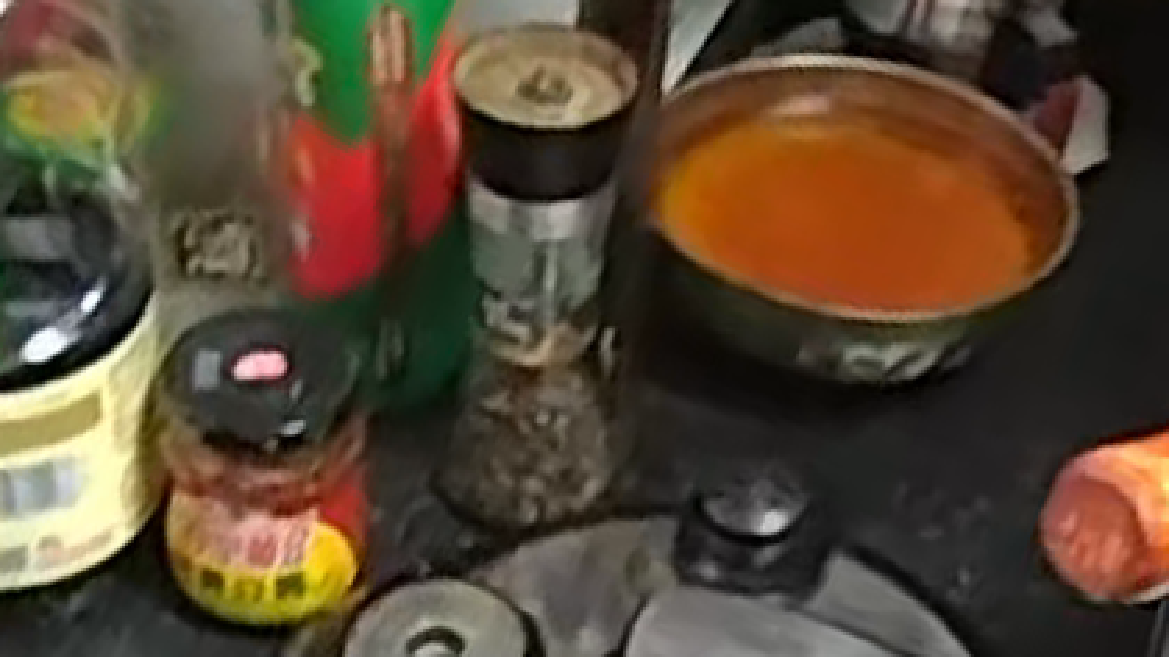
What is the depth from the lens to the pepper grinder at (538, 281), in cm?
75.8
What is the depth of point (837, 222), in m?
0.838
